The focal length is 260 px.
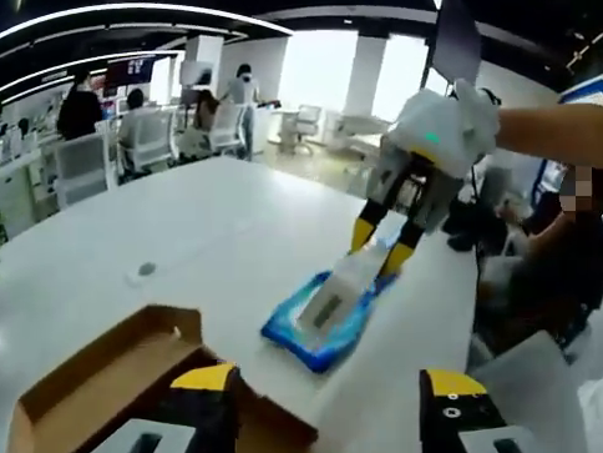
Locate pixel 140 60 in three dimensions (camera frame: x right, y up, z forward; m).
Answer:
(-1.910, 1.923, 2.144)

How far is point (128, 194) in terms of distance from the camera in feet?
2.599

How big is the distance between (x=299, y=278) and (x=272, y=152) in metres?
4.109

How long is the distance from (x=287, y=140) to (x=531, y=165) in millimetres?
4151

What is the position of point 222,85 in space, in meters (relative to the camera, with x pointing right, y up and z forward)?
(-2.022, 3.478, 5.613)

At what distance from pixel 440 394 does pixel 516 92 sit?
16.224ft

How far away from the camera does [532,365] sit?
0.201 m

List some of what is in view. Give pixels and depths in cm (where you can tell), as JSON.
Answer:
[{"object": "person", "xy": [560, 257]}, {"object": "open brown shoe box", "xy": [105, 382]}, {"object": "soft blue wipes pack", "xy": [319, 317], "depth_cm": 20.1}, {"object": "white table", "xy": [229, 232], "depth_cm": 63.3}]

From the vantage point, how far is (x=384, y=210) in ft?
0.842

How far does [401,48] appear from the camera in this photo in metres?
3.692

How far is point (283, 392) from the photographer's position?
296 mm

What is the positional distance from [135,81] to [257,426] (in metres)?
3.374

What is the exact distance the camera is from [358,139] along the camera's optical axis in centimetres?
240.3

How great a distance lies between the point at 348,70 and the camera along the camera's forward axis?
427.4 cm

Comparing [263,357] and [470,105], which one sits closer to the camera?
[470,105]

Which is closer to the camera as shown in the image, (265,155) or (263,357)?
(263,357)

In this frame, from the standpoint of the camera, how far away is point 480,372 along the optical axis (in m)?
0.296

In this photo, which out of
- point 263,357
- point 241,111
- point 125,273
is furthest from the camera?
point 241,111
